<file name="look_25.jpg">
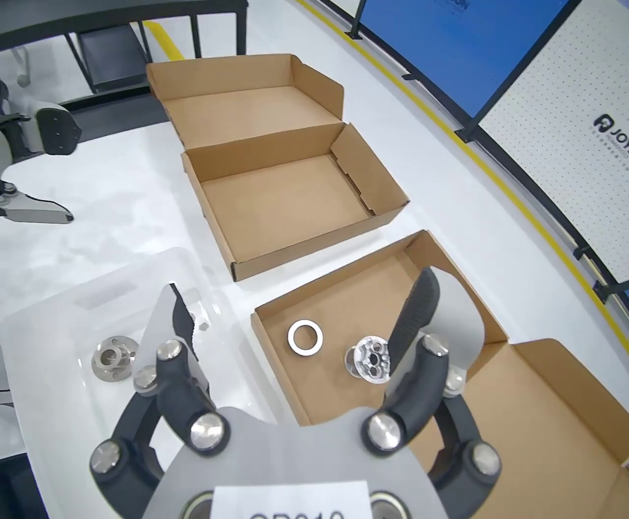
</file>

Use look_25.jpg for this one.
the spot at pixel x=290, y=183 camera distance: 44.4 cm
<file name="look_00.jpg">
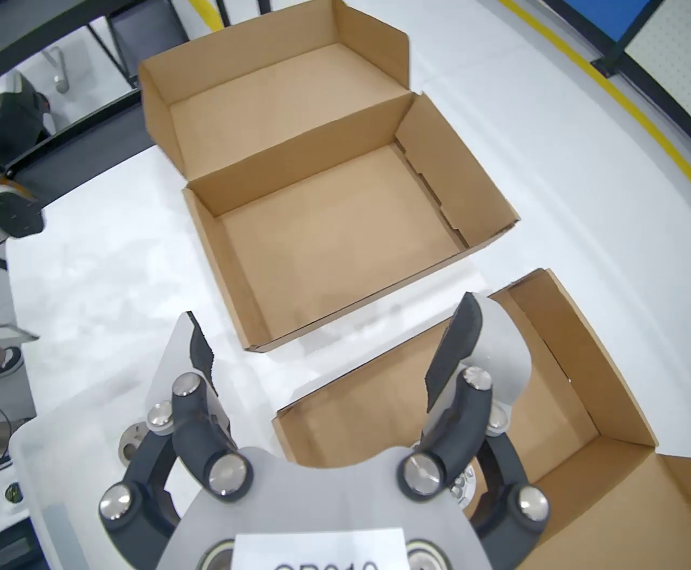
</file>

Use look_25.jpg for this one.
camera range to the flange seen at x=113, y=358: 27.7 cm
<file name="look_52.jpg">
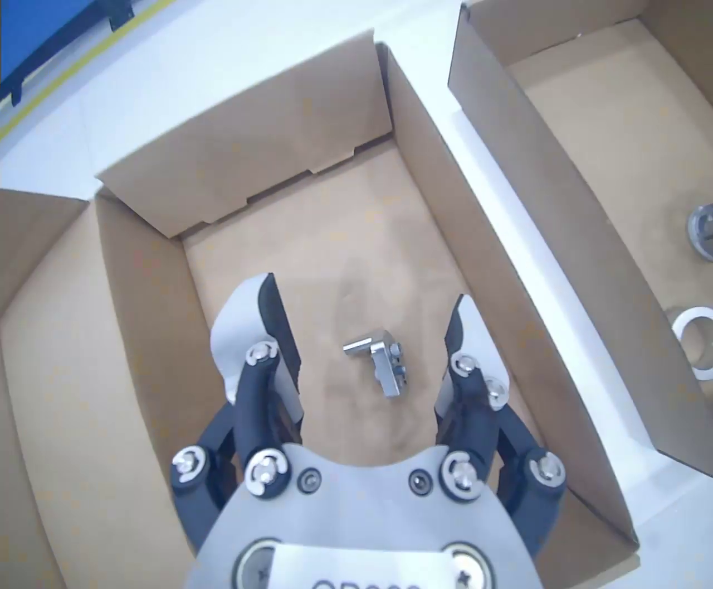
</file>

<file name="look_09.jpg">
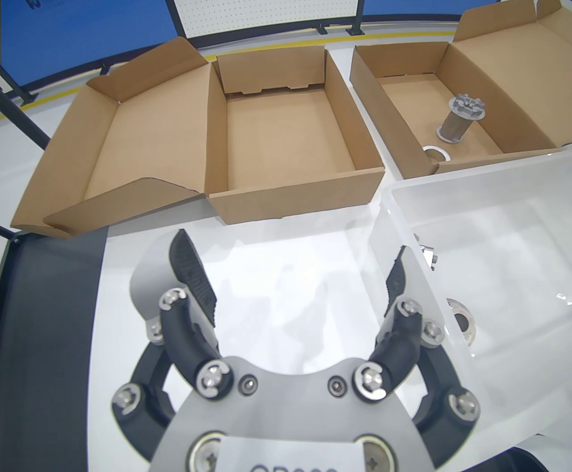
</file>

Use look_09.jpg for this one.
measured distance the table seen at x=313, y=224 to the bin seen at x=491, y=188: 22.1 cm
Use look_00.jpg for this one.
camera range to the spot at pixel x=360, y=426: 28.6 cm
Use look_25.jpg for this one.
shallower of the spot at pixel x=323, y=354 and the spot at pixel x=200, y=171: The spot at pixel x=323, y=354
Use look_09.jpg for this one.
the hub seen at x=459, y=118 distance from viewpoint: 30.8 cm
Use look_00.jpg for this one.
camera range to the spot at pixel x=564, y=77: 53.8 cm
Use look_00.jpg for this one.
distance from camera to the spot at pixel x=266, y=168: 32.7 cm
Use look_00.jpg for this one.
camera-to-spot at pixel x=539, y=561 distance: 19.5 cm
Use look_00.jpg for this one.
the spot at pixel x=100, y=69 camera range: 132.3 cm
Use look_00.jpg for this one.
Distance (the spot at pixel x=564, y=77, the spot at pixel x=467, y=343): 82.3 cm
